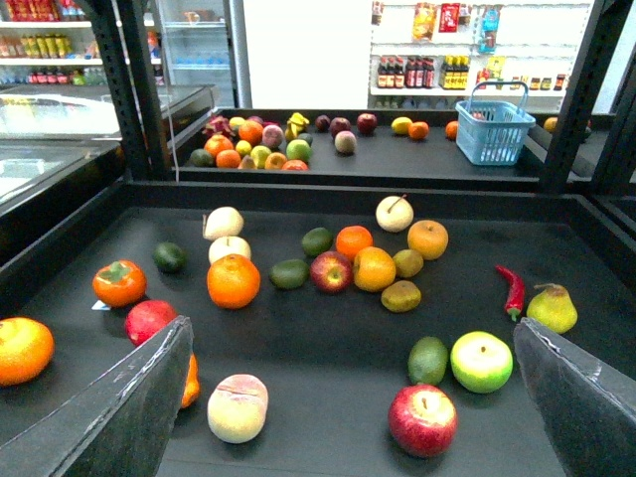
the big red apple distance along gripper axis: 23.1 centimetres
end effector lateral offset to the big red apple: 11.8 centimetres right
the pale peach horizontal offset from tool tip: 11.0 centimetres left
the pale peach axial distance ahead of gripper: 24.5 centimetres
